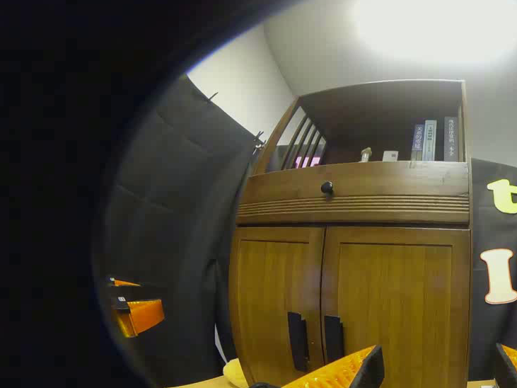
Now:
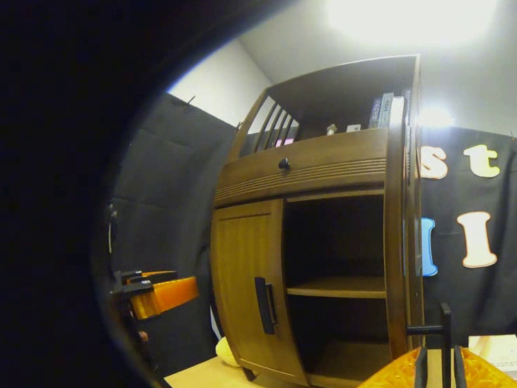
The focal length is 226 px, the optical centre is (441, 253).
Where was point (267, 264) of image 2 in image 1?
[301, 296]
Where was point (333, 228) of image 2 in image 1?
hidden
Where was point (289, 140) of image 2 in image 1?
[317, 158]
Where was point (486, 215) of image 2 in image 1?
[509, 252]
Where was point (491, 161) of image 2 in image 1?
[514, 197]
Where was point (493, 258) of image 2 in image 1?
[515, 294]
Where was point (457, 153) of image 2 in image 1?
[481, 188]
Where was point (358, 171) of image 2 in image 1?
[415, 207]
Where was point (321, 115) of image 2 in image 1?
[352, 134]
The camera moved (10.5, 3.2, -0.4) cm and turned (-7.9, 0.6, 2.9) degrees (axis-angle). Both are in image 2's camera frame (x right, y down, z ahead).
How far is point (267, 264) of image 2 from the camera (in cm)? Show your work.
In image 1: (301, 296)
Lens distortion: too large to triangulate
Depth by eye: about 39.0 cm
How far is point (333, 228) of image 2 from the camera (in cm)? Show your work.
In image 1: hidden, so can't triangulate
Depth by eye: about 74.1 cm
